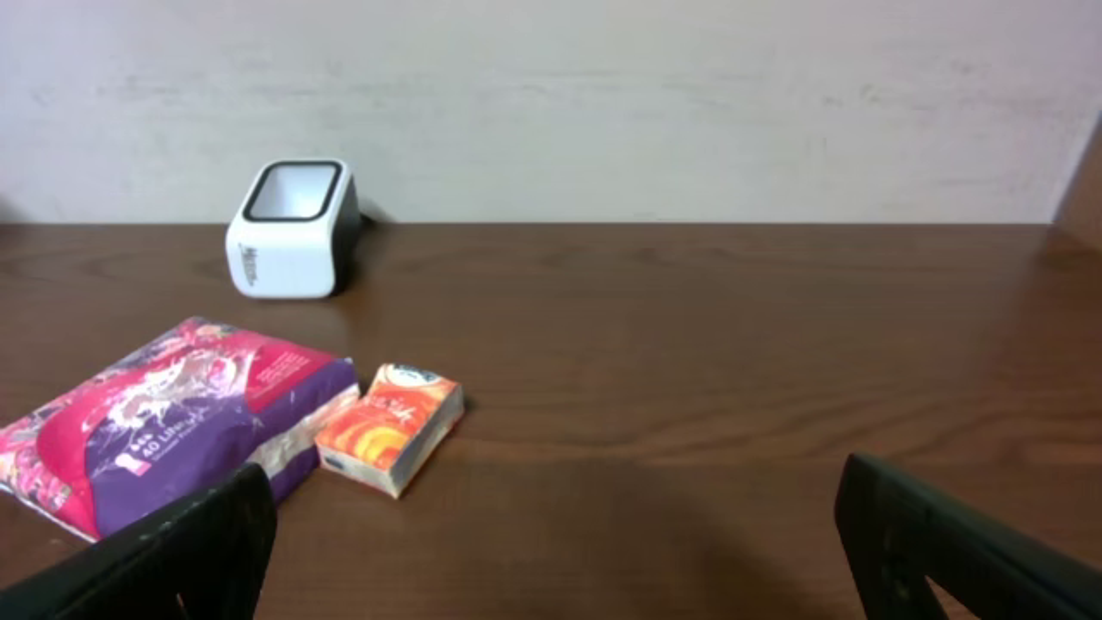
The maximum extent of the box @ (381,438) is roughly 2.8 inches.
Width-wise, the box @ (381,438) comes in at 1.9 inches.
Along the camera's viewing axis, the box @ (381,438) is 11.6 inches out.
